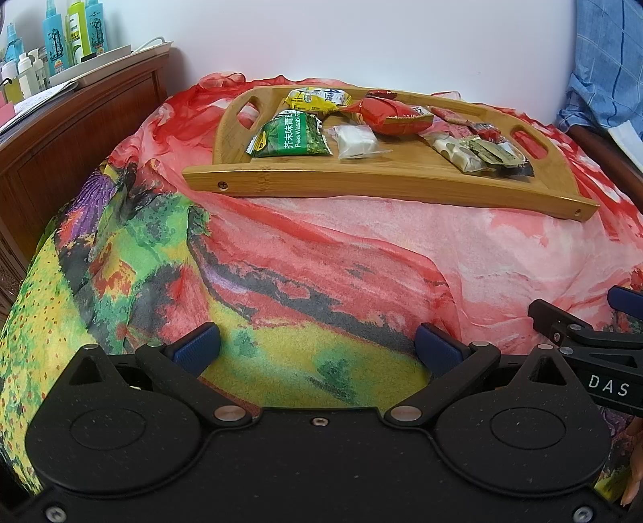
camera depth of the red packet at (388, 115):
25 centimeters
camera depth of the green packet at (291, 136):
25 centimeters
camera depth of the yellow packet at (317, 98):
32 centimeters
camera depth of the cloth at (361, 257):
18 centimeters
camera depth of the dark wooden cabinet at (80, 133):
29 centimeters
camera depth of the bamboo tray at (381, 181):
21 centimeters
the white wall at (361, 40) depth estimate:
51 centimeters
